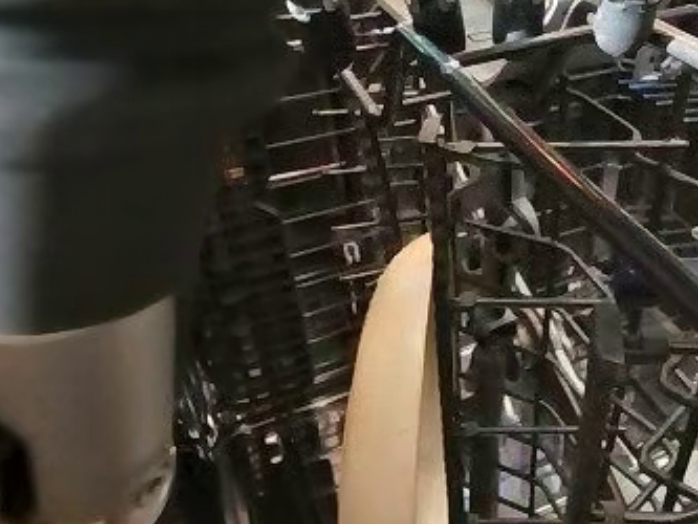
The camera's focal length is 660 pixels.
The spot at pixel (24, 447) — depth?
A) 78 millimetres B) 38 millimetres
A
Give me the range from the camera to the spot at pixel (15, 495).
A) 81 millimetres B) 36 millimetres C) 54 millimetres
A
the camera and the spot at pixel (84, 514) less than 200 millimetres apart?
A) No B) Yes
B
Tell me how far into the scene the spot at pixel (294, 55) sits, measured from the camera.
A) 40 millimetres B) 73 millimetres
B
Determine the distance from the spot at pixel (112, 53) to the spot at pixel (24, 447).
A) 25 millimetres B) 84 millimetres C) 46 millimetres
C
What distance is the spot at pixel (151, 277) from the camera at?
A) 71 millimetres B) 44 millimetres
A
what is distance of the spot at pixel (112, 53) to the camera
A) 30 millimetres B) 196 millimetres C) 56 millimetres D) 104 millimetres
C
How far is the spot at pixel (91, 328) from the spot at pixel (15, 495)?
A) 25 millimetres B) 43 millimetres
A
